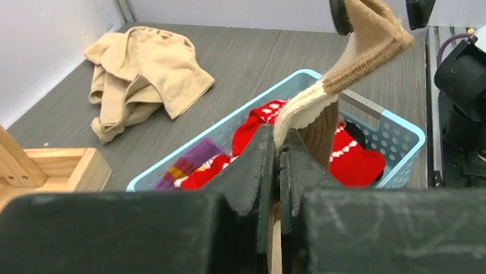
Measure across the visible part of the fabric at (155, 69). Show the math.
True span ≈ 21.1 cm
Edge pixels: (89, 94), (195, 55)
Span in the image = √((195 − 89)² + (94 − 55)²) = 113 px
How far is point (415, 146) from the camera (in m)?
0.407
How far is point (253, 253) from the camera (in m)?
0.055
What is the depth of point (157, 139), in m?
0.578
